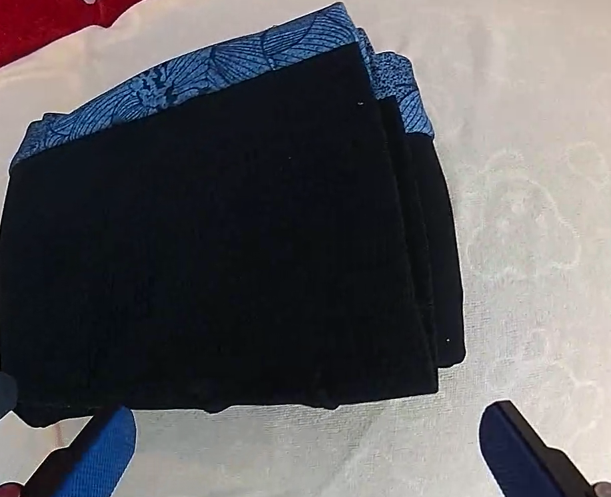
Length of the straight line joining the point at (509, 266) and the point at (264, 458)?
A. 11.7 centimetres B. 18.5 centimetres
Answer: B. 18.5 centimetres
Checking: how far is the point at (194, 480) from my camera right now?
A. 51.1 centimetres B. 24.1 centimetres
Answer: B. 24.1 centimetres
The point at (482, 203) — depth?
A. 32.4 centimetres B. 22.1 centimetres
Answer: B. 22.1 centimetres
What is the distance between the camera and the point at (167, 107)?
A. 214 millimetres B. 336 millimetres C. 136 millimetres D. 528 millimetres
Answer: A. 214 millimetres
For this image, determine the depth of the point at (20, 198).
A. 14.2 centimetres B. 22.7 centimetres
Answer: B. 22.7 centimetres
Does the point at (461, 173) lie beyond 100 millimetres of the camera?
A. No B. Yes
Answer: B. Yes
